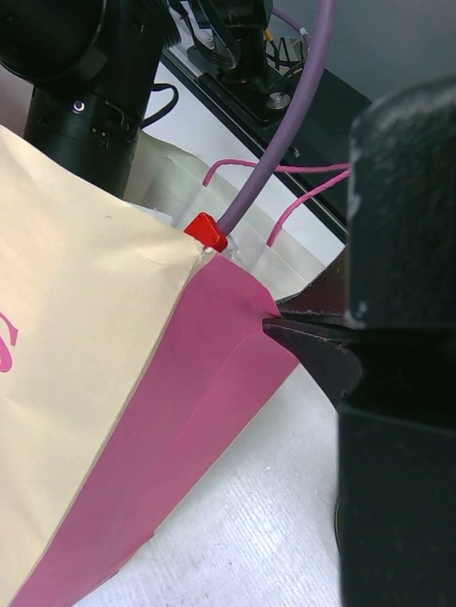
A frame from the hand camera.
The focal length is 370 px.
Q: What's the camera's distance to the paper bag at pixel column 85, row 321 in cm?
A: Along the camera's viewing axis, the paper bag at pixel column 85, row 321 is 12.2 centimetres out.
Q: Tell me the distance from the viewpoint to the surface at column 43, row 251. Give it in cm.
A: The depth of the surface at column 43, row 251 is 12.3 centimetres.
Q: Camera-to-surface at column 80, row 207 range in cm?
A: Seen from the camera, the surface at column 80, row 207 lies at a depth of 11.2 centimetres.
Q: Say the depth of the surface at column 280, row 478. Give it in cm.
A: The surface at column 280, row 478 has a depth from the camera of 29.3 centimetres.
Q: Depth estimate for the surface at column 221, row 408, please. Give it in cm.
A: The estimated depth of the surface at column 221, row 408 from the camera is 18.2 centimetres.
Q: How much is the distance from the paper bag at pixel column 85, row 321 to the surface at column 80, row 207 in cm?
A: Going straight from the paper bag at pixel column 85, row 321 to the surface at column 80, row 207 covers 3.7 centimetres.
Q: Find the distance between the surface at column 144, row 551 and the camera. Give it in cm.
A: Seen from the camera, the surface at column 144, row 551 lies at a depth of 28.5 centimetres.
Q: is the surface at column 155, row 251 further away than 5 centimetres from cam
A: yes
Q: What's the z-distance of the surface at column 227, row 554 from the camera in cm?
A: The surface at column 227, row 554 lies at roughly 27.6 centimetres from the camera.
